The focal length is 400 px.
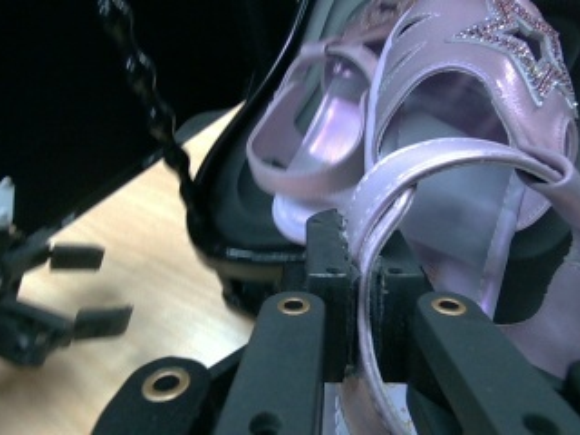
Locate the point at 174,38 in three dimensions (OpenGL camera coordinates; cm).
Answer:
(-47.2, 73.8, -164.9)

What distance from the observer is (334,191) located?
194 millimetres

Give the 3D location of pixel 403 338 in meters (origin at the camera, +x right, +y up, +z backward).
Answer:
(0.023, -0.024, -0.079)

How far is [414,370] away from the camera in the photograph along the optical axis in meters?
0.074

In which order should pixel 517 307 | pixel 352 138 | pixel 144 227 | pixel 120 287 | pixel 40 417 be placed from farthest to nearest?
pixel 144 227
pixel 120 287
pixel 40 417
pixel 352 138
pixel 517 307

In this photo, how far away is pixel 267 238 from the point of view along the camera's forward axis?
25.0cm

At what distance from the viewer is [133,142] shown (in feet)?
4.635

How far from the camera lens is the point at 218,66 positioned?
183.4cm

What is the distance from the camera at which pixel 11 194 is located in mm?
277

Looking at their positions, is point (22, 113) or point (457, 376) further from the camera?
point (22, 113)

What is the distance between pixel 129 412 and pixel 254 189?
0.785 feet

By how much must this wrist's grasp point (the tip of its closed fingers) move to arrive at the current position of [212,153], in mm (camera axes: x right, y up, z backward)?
(-73, 55, -189)

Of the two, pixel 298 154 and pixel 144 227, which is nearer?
pixel 298 154

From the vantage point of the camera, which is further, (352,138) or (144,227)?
(144,227)

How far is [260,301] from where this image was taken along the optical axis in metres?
0.326

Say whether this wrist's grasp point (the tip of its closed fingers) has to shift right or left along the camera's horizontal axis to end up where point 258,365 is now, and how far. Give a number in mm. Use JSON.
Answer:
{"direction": "left", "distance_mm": 20}

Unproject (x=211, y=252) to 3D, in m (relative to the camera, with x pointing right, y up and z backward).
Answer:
(-0.049, -0.022, -0.252)

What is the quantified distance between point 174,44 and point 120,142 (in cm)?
55.1

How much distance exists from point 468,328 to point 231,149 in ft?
0.856

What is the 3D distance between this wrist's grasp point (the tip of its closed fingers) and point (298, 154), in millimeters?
142

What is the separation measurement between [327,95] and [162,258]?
249 mm

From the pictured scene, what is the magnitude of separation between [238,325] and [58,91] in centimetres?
115.0

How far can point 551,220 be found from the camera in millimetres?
178

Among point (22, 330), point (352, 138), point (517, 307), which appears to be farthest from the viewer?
point (22, 330)

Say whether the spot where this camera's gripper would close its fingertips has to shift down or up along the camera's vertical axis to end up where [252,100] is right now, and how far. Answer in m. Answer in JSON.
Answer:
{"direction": "up", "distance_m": 0.096}

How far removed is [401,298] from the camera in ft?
0.255

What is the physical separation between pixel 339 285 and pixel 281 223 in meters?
0.144
